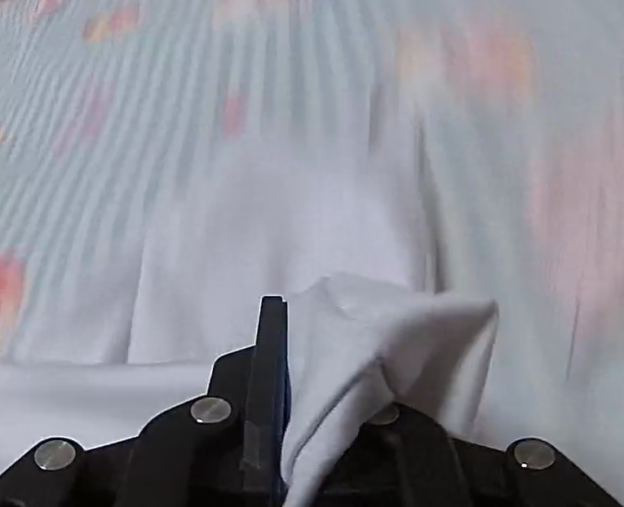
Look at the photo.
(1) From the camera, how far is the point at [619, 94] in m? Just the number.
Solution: 0.318
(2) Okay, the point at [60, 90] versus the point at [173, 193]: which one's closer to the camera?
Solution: point at [173, 193]
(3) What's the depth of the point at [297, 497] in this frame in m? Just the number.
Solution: 0.072
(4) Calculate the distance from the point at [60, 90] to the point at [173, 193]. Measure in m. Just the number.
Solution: 0.400
